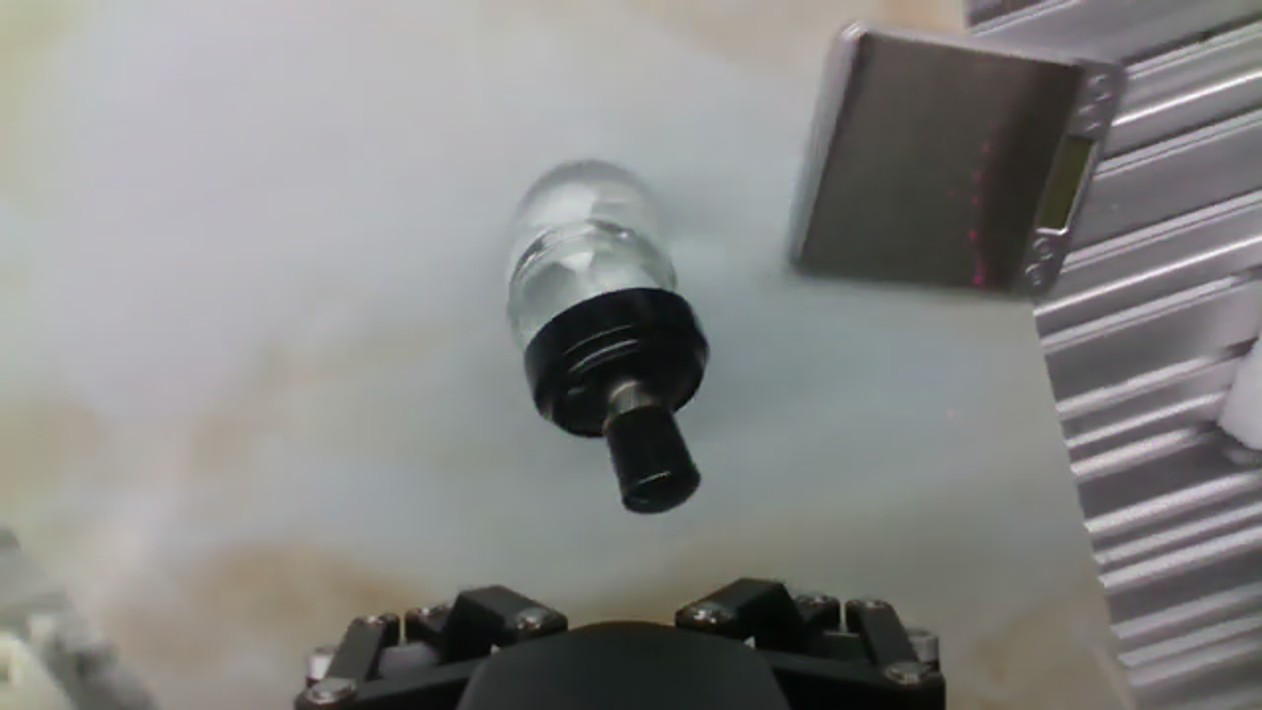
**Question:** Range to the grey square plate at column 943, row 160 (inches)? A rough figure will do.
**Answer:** 15 inches.

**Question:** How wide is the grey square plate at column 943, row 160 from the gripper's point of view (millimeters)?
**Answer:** 125 millimeters.

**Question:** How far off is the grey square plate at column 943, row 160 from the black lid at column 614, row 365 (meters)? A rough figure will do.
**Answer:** 0.19 meters.

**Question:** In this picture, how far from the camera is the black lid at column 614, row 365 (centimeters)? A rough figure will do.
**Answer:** 29 centimeters.

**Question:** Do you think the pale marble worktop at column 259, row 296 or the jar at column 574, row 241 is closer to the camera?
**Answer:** The jar.

